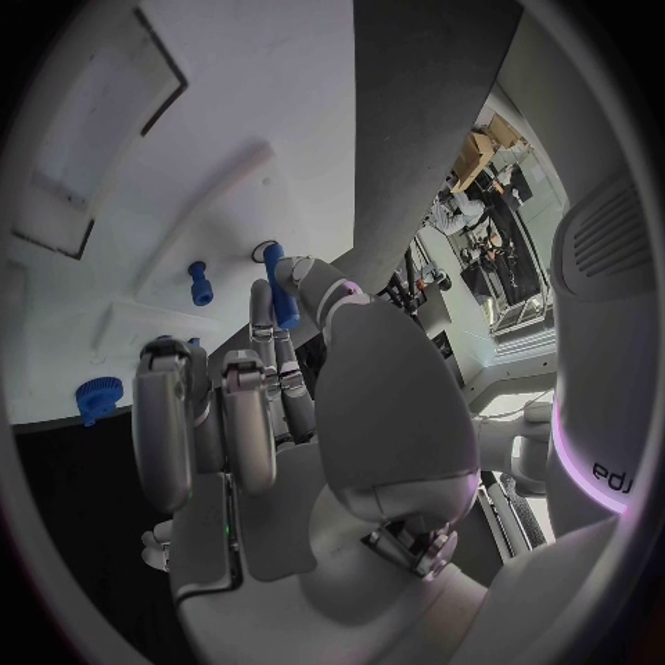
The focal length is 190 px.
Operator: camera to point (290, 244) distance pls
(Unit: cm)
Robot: ~14.4 cm.
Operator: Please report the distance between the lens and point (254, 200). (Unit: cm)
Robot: ~8.8 cm.
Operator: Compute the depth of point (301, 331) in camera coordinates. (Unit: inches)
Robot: ~18.4 in.
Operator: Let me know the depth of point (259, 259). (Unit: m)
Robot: ~0.135 m.
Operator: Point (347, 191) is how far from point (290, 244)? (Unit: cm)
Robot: ~5.8 cm.
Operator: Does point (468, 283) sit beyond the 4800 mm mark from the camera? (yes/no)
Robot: No.
